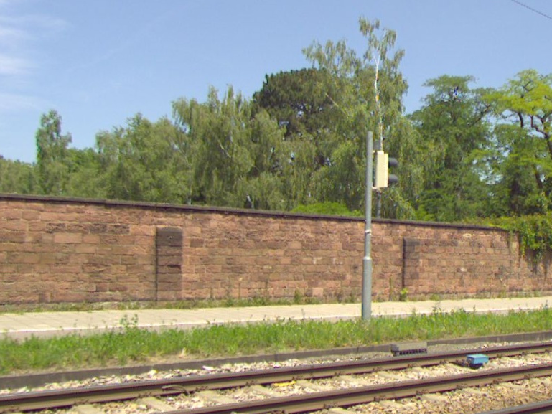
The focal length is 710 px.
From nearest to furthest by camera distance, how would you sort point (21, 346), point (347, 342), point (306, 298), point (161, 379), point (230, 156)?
point (161, 379) → point (21, 346) → point (347, 342) → point (306, 298) → point (230, 156)

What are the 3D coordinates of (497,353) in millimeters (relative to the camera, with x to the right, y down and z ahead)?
(3443, 2173, 10610)

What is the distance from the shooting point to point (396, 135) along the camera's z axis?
3702cm

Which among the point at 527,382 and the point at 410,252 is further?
the point at 410,252

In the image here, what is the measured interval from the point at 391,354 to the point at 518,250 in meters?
12.5

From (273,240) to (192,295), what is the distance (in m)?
2.35

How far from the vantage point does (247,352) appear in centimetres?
932

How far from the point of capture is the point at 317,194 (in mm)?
38118

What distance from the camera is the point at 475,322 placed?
12.3 meters

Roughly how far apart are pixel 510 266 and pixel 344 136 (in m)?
19.6

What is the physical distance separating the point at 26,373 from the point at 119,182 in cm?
5983

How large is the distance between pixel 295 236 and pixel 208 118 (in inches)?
1321

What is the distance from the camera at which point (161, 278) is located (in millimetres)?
14856

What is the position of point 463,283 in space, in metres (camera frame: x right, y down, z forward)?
(5.40, 2.09, 19.94)

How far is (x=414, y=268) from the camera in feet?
61.6

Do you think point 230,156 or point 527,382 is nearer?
point 527,382

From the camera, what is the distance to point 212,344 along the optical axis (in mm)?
9286

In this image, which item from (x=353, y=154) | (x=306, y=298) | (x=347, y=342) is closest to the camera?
(x=347, y=342)

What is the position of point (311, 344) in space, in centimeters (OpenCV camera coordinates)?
(51, 185, 987)

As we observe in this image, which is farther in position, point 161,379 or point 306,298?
point 306,298

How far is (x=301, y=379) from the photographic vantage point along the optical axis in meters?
8.42

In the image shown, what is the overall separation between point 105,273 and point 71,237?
0.92m

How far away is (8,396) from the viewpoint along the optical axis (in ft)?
22.2
